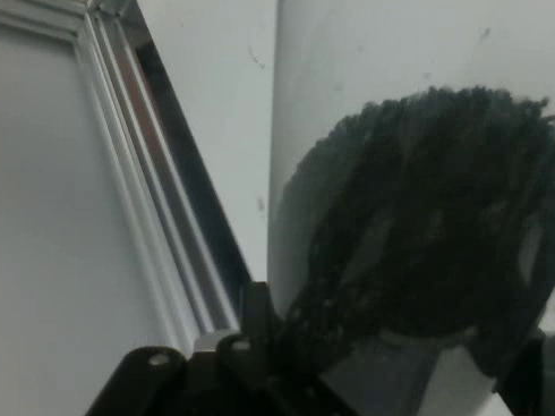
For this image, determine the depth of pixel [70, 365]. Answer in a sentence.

In this image, the depth of pixel [70, 365] is roughly 0.62 meters.

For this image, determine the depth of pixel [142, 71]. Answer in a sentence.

In this image, the depth of pixel [142, 71] is roughly 0.91 meters.

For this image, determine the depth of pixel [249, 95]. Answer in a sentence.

In this image, the depth of pixel [249, 95] is roughly 0.55 meters.

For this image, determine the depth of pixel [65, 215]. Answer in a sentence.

In this image, the depth of pixel [65, 215] is roughly 0.73 meters.

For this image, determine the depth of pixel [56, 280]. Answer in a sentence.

In this image, the depth of pixel [56, 280] is roughly 0.67 meters.

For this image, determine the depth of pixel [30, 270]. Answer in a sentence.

In this image, the depth of pixel [30, 270] is roughly 0.66 meters.

